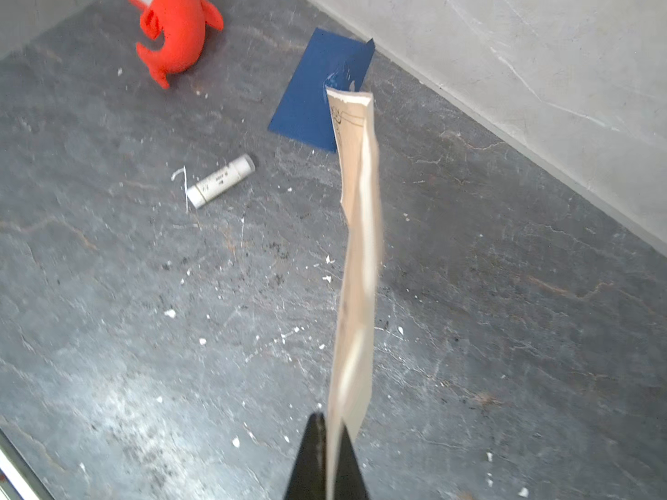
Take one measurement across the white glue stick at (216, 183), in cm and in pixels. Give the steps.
Actual size: about 9.6 cm
Opposite edges: (189, 200), (252, 161)
Size in pixels = sqrt((252 - 189)^2 + (200 - 161)^2) = 74 px
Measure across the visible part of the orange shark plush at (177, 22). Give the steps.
Actual size: about 12.1 cm
Opposite edges: (144, 32), (218, 11)
Size in pixels = sqrt((218 - 144)^2 + (32 - 11)^2) = 77 px
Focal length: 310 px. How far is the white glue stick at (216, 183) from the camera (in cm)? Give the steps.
Distance from the camera = focal length * actual size / size in pixels = 310 * 9.6 / 74 = 40.2 cm
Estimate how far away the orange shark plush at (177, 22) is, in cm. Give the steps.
Distance from the camera = focal length * actual size / size in pixels = 310 * 12.1 / 77 = 48.7 cm
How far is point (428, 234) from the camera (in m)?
0.43
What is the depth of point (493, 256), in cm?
43.2
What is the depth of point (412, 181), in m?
0.46
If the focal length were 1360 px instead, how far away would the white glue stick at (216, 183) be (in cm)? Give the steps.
Distance from the camera = focal length * actual size / size in pixels = 1360 * 9.6 / 74 = 176.4 cm
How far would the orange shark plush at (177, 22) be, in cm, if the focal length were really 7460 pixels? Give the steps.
Distance from the camera = focal length * actual size / size in pixels = 7460 * 12.1 / 77 = 1172.3 cm
